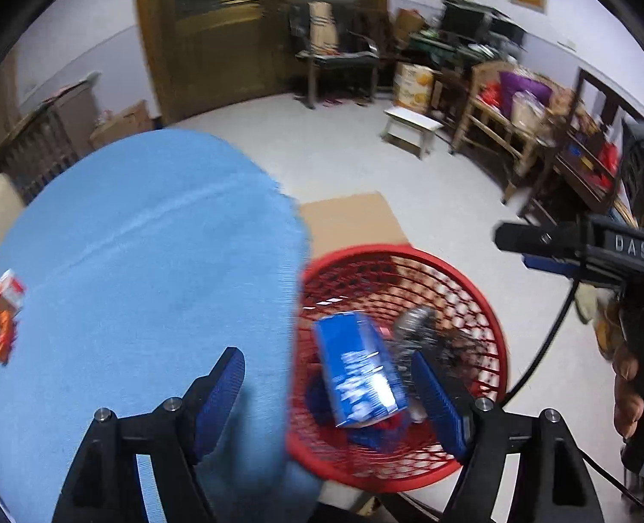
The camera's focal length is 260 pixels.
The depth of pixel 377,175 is 128.8 centimetres.
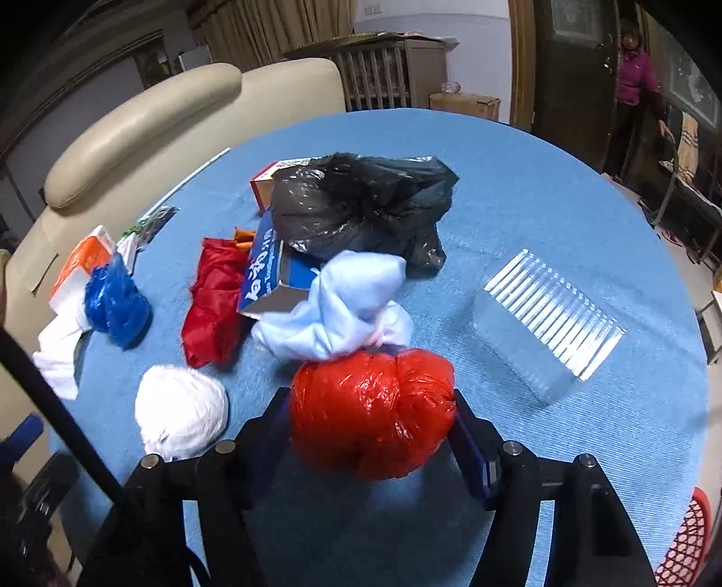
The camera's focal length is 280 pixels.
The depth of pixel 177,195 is 39.4 centimetres.
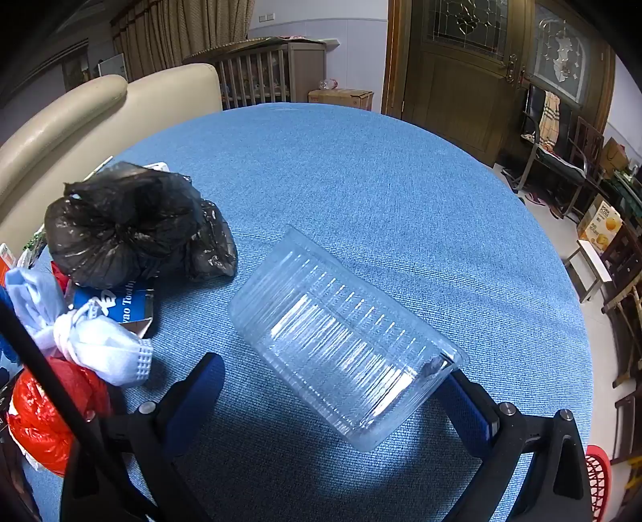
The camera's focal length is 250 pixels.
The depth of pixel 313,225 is 17.2 centimetres.
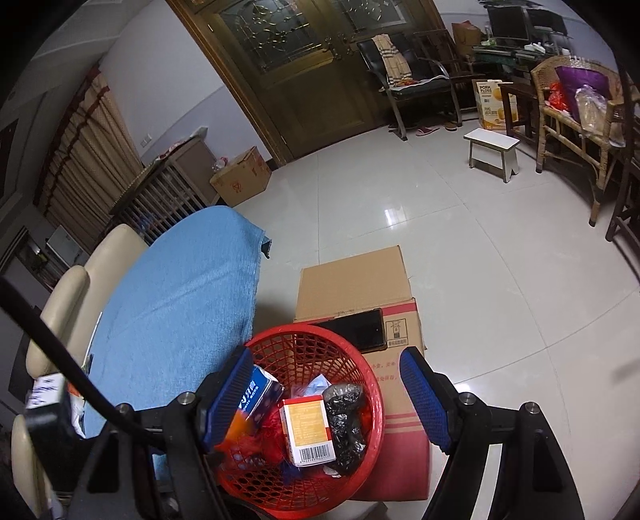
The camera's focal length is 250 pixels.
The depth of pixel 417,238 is 105.1 centimetres.
